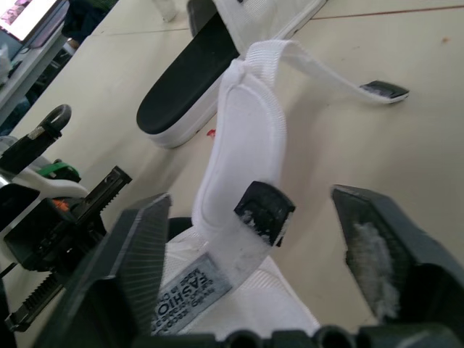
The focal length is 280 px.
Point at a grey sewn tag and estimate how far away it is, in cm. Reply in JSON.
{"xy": [200, 286], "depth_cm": 10.7}
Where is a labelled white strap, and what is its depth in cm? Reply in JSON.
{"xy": [270, 59], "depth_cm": 12.6}
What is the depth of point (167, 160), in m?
0.238
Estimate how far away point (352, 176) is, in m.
0.139
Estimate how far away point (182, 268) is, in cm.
11.2
